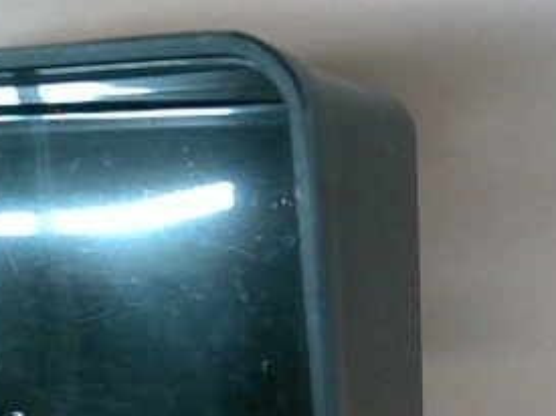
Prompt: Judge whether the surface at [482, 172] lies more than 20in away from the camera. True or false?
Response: false

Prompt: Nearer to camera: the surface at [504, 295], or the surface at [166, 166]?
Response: the surface at [166, 166]

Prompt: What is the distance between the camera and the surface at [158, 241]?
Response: roughly 9.6in

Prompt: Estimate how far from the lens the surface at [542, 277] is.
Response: roughly 12.3in

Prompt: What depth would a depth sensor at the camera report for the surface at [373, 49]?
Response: roughly 12.3in

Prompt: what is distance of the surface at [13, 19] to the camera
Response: roughly 14.1in

